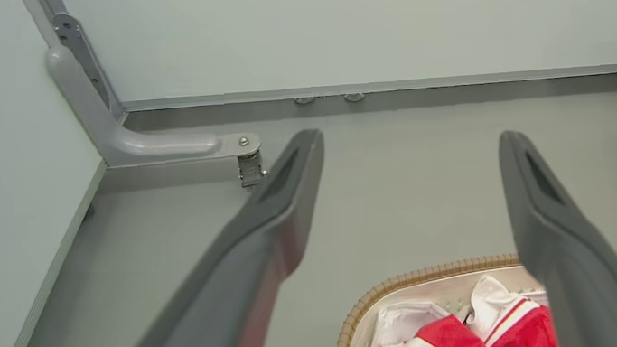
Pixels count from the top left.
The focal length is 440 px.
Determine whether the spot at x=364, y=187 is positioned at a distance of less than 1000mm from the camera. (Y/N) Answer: Y
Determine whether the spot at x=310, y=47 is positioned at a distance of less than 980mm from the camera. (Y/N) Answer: Y
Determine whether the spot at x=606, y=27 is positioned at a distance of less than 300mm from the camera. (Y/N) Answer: N
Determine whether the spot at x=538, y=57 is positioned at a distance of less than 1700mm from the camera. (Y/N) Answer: Y
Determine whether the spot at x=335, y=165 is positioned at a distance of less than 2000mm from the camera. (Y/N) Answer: Y
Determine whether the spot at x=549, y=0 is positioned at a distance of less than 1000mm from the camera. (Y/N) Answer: Y
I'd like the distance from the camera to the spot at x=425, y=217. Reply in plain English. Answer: 633mm, roughly.
